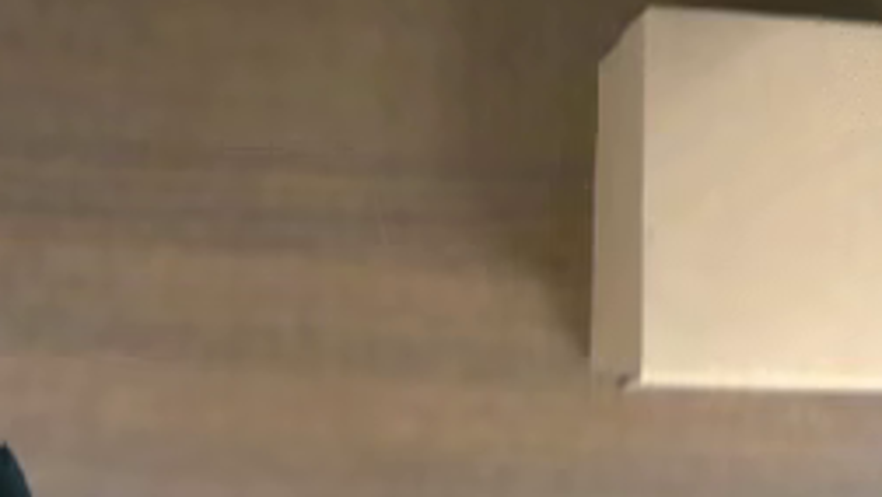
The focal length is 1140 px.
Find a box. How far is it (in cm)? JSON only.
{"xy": [859, 173], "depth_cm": 42.7}
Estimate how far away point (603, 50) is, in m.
0.53
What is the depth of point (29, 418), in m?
0.45
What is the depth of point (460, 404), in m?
0.48
